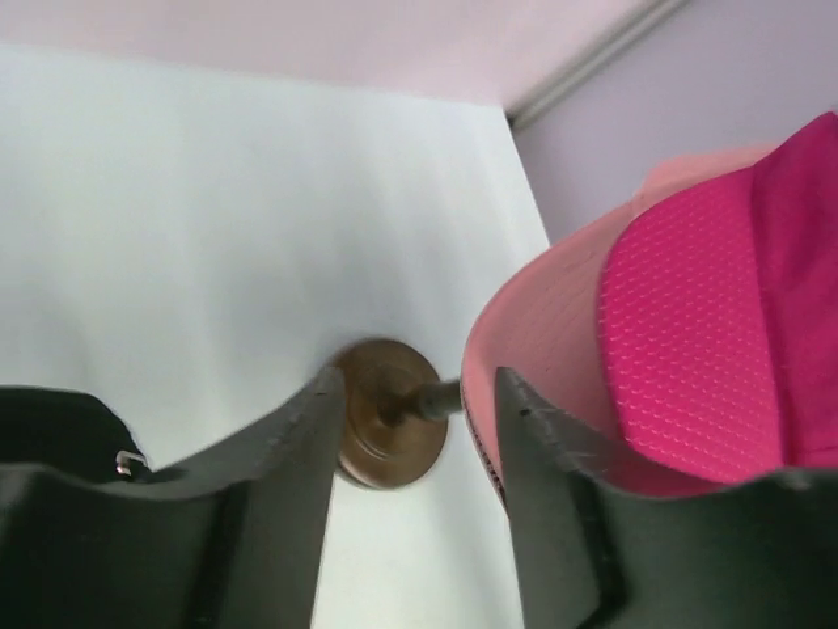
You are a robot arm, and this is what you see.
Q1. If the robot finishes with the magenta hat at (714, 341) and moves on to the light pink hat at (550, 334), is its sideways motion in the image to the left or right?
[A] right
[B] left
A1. B

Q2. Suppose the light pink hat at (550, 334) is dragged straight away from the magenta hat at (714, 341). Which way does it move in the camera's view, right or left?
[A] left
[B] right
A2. A

